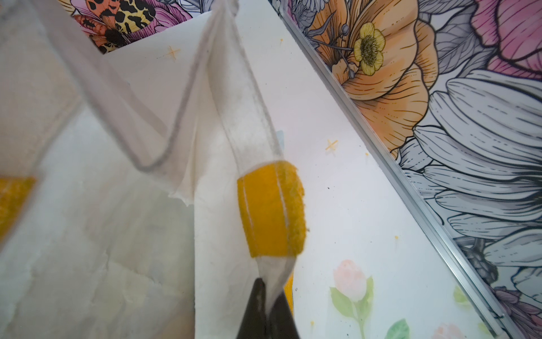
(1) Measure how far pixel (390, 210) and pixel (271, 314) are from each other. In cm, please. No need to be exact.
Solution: Roughly 27 centimetres in a straight line.
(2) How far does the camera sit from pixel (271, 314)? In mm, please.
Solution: The depth is 71 millimetres.
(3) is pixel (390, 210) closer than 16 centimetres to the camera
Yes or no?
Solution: no
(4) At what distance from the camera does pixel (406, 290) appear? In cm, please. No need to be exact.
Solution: About 25 centimetres.
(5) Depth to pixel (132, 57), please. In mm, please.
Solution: 352 millimetres, roughly.
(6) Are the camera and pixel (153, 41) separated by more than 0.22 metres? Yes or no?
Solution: yes
